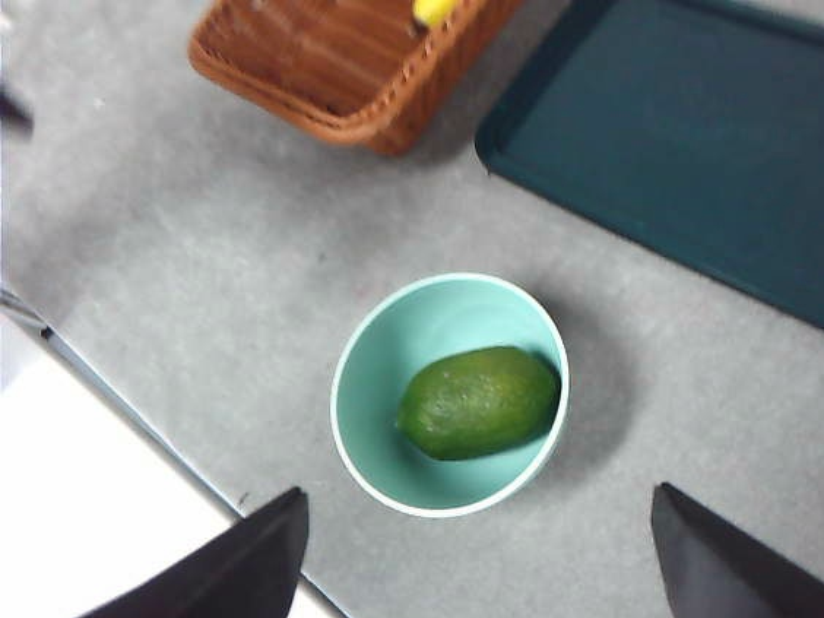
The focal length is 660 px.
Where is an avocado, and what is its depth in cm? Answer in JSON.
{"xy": [478, 402], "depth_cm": 30.9}
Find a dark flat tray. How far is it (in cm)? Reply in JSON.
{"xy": [732, 146], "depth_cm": 36.5}
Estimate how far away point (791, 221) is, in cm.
34.0
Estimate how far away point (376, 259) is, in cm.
41.7
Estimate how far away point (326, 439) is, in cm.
38.5
